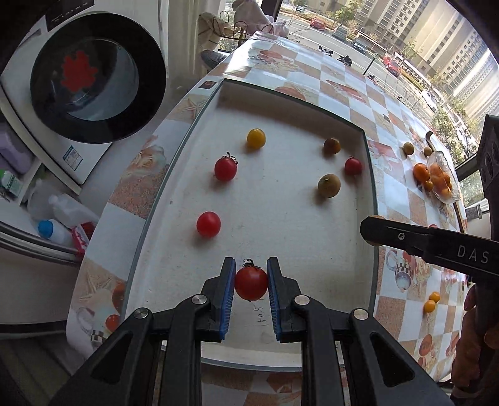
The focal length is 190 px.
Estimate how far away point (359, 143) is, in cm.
23.2
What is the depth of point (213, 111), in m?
0.218
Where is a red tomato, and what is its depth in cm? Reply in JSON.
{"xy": [251, 283], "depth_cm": 11.0}
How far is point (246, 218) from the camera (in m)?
0.180
